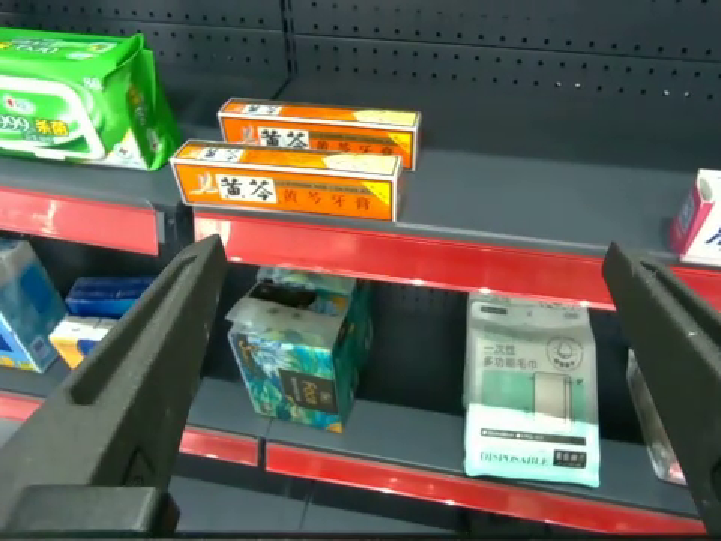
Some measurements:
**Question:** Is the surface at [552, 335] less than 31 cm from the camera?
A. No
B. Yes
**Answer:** A.

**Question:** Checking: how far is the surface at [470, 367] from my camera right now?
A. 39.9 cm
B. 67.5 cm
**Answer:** B.

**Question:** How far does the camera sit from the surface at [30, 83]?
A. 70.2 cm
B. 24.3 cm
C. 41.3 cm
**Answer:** C.

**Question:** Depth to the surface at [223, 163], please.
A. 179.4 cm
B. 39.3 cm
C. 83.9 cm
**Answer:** B.

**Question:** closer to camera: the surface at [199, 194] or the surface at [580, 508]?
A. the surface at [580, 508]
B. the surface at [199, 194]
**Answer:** B.

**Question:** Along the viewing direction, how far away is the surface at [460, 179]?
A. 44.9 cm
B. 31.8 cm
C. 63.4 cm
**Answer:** A.

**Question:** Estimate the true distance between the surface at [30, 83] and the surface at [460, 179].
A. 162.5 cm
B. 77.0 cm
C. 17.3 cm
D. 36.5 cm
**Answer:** D.

